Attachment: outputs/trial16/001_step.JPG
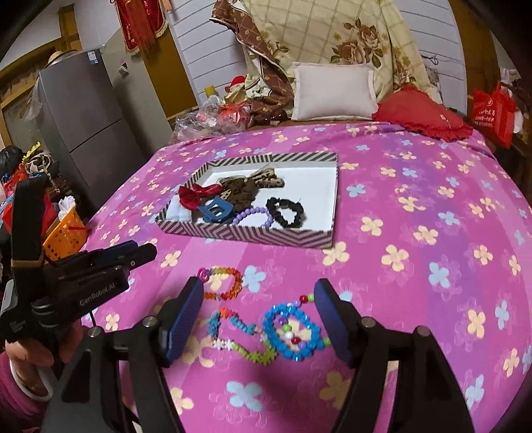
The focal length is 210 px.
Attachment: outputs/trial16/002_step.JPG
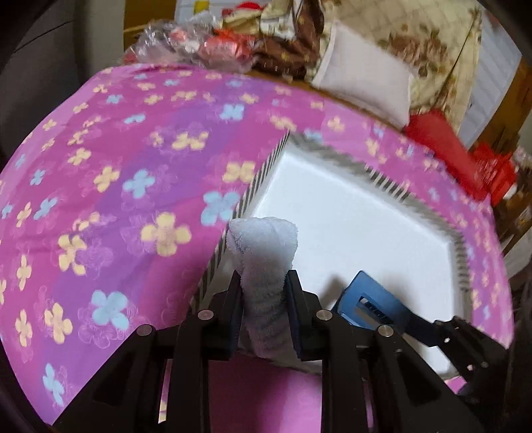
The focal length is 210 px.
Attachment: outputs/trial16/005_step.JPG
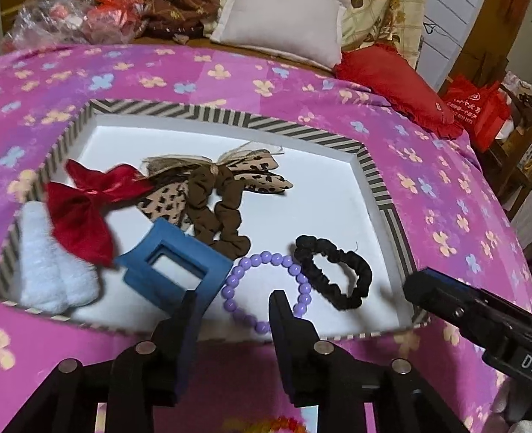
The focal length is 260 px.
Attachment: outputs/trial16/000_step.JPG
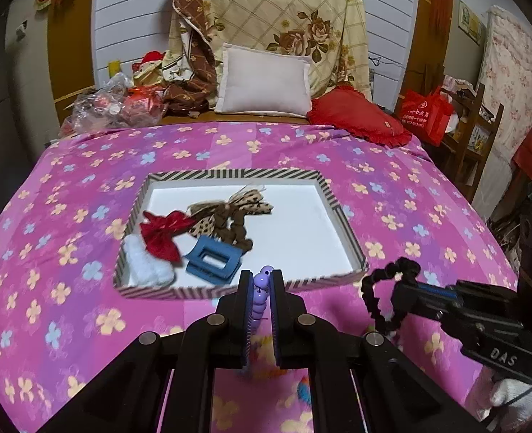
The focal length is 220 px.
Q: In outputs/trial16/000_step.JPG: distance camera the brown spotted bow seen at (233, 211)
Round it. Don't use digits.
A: thirty-three centimetres
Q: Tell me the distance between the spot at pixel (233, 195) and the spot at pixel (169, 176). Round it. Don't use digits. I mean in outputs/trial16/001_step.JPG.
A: thirty-eight centimetres
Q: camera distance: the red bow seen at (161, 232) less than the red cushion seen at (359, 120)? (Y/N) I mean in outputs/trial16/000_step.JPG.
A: Y
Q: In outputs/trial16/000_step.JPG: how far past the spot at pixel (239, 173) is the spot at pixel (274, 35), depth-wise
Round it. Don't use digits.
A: thirty-six centimetres
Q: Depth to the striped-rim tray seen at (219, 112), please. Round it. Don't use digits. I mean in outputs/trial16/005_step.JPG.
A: twenty-seven centimetres
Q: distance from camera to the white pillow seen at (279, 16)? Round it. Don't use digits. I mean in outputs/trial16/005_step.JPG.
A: sixty-three centimetres
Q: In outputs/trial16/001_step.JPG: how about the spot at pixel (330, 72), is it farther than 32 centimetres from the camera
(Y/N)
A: Y
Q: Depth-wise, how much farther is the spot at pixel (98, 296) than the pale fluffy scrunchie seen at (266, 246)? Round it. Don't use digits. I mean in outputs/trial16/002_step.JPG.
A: two centimetres
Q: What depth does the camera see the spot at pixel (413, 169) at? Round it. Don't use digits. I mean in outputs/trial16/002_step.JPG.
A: thirty-two centimetres
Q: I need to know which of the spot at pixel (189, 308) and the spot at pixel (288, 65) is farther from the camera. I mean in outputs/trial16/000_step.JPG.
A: the spot at pixel (288, 65)
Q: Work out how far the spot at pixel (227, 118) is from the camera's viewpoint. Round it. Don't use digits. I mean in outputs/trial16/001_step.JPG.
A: ninety centimetres
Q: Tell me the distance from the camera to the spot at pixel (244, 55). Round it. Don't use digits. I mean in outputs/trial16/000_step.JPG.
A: eighty centimetres
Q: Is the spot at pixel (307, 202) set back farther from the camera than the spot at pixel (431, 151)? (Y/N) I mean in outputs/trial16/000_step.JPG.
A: N
